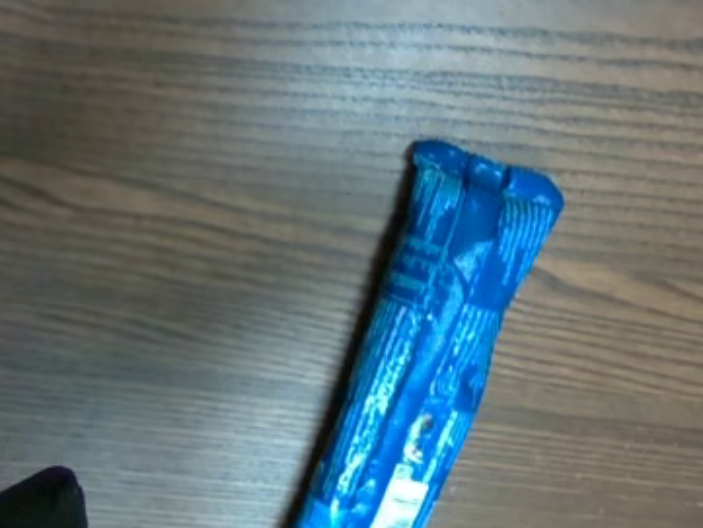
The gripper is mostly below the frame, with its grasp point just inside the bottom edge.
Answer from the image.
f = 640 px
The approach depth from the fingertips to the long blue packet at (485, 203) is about 15 cm.
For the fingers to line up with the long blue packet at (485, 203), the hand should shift 3 cm right.
